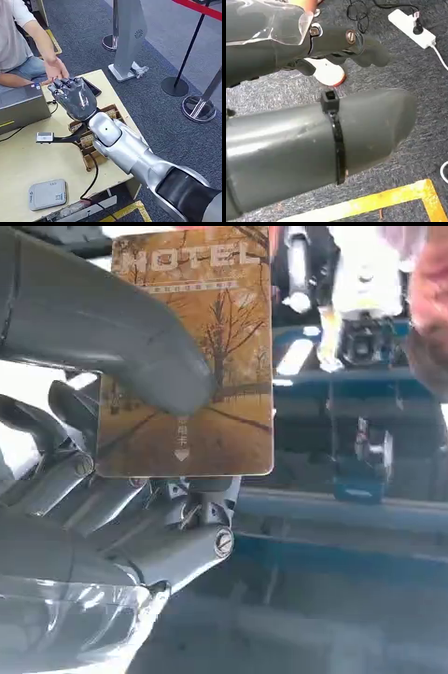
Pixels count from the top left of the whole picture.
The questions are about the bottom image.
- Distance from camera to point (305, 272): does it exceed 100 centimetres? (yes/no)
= yes
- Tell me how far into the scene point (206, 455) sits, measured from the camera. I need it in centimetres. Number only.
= 12
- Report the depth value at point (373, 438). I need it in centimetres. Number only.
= 190
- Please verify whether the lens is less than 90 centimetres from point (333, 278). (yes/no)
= no
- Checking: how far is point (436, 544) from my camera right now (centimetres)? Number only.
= 206
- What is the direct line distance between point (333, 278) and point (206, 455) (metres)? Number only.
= 1.89
